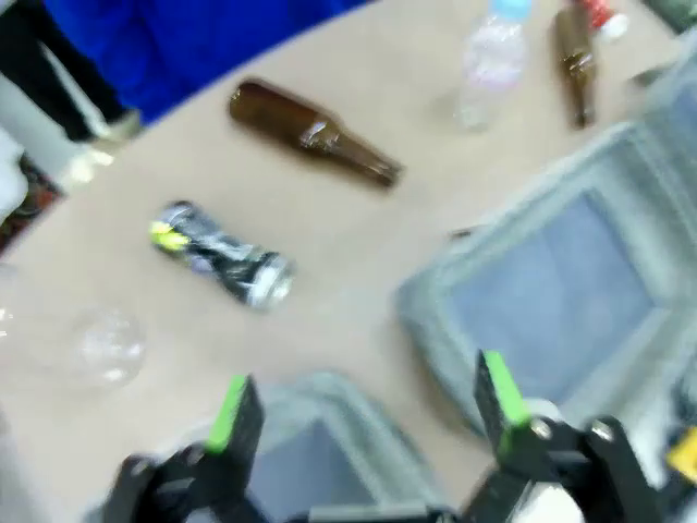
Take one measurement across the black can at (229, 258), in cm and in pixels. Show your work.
Physical span ≈ 14.0 cm
Opposite edges: (160, 214), (286, 295)
Span in the image = √((286 - 160)² + (295 - 214)²) = 150 px
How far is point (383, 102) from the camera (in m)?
0.415
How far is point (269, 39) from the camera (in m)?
0.499
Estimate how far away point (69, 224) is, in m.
0.387
